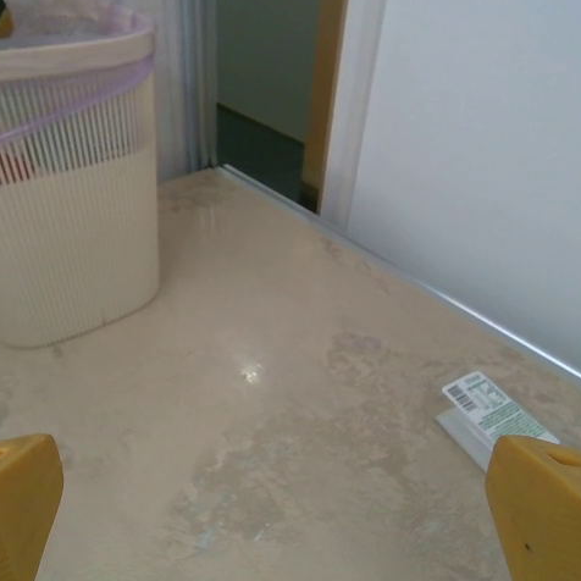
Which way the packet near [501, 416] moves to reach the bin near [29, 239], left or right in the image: left.
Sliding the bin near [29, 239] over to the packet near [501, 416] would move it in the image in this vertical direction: down.
